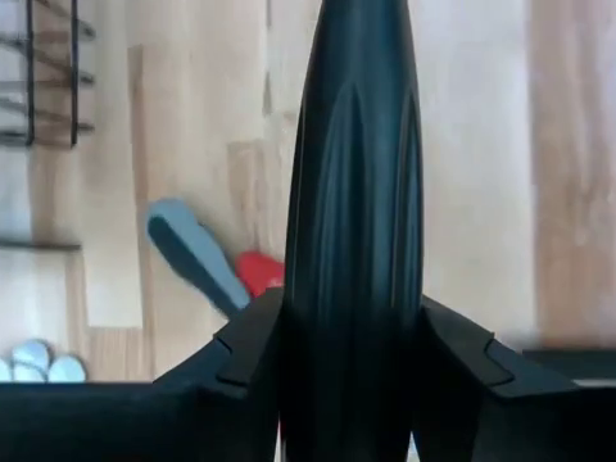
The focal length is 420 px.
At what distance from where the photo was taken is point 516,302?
0.645 feet

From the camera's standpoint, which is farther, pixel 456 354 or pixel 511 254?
pixel 511 254

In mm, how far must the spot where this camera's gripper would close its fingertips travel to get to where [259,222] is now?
130

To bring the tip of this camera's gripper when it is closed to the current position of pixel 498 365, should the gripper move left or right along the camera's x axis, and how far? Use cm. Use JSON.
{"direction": "right", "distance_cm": 2.2}

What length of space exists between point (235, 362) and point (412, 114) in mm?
58

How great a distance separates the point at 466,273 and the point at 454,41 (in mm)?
112

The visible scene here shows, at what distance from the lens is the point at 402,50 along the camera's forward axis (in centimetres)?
8.3

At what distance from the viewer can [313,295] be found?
8.2cm

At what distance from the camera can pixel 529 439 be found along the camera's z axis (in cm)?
4.8

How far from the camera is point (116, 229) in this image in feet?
0.85

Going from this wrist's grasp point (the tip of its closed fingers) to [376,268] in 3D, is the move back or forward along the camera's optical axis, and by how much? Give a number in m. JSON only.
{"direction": "back", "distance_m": 0.029}

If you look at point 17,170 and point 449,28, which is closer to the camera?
point 449,28

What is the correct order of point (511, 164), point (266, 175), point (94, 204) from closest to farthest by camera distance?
point (511, 164) → point (266, 175) → point (94, 204)

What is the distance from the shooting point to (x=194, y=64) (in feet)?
0.79

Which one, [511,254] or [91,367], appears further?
[91,367]

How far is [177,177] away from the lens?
246mm

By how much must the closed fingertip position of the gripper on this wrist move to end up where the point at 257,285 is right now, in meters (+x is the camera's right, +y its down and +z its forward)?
(-0.035, 0.009, 0.110)

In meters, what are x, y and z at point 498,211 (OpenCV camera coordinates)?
(0.090, -0.009, 0.197)

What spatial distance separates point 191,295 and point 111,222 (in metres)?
0.07

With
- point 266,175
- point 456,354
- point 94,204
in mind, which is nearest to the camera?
point 456,354

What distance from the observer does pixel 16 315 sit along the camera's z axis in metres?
0.29

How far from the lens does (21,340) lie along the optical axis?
0.29m

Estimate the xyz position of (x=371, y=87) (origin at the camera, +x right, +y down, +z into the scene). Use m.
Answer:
(0.012, -0.028, 0.081)

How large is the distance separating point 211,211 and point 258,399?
0.19m

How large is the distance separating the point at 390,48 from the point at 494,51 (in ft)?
0.47

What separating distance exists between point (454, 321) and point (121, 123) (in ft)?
0.79

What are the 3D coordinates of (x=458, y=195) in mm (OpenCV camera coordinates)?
(73, -17, 202)
